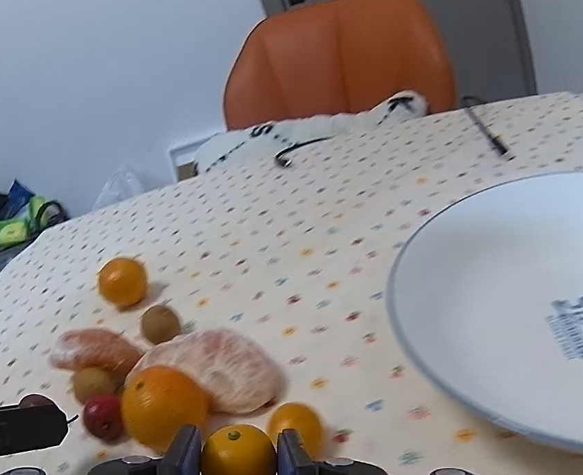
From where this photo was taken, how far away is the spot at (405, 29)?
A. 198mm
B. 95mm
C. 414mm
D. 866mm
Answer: D.
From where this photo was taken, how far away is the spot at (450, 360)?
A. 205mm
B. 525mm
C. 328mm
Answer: A.
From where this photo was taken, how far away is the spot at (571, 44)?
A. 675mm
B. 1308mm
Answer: B.
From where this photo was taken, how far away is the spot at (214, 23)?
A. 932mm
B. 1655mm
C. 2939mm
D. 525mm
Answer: B.
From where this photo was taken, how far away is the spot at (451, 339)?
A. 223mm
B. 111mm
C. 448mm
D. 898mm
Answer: A.
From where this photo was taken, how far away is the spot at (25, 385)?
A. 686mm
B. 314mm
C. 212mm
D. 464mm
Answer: B.
